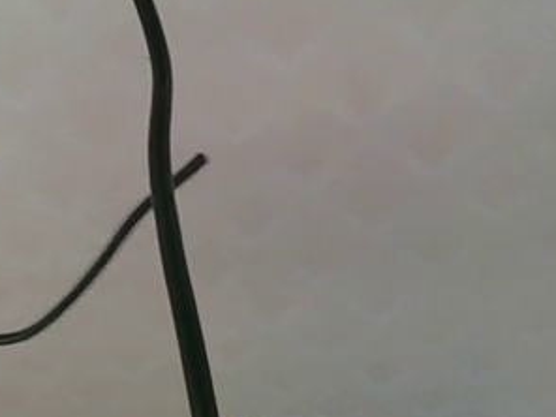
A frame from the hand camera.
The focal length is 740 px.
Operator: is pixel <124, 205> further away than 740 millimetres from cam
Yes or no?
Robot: No.
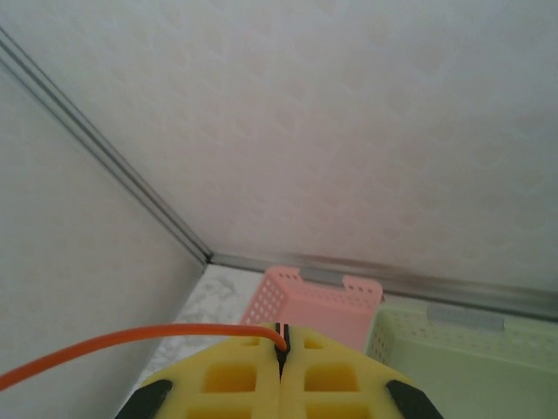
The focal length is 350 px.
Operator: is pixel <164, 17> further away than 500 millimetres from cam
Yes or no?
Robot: No.
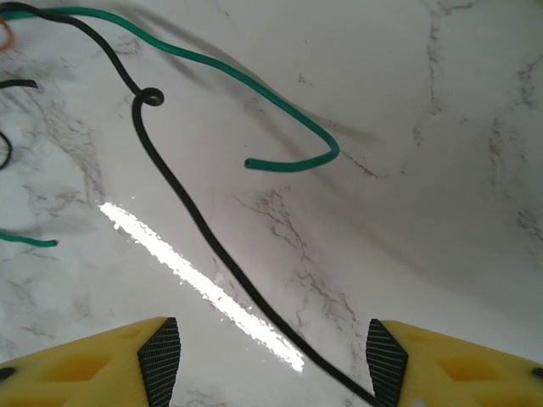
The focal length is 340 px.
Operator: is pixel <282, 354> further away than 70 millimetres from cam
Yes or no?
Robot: Yes.
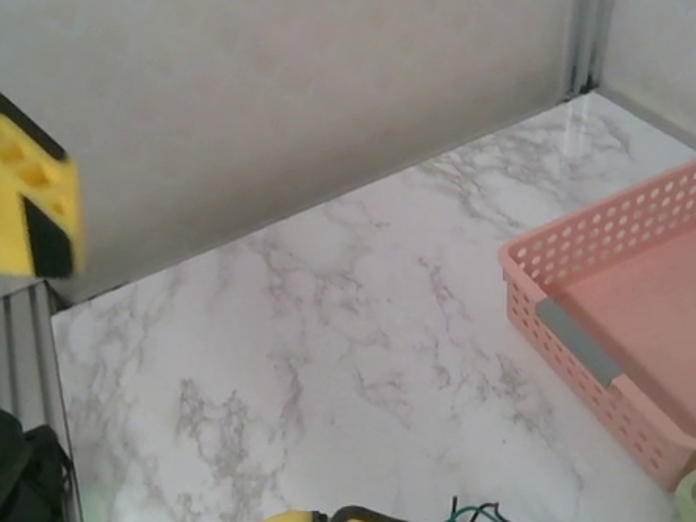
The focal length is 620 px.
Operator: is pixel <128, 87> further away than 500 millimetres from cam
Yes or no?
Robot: Yes.
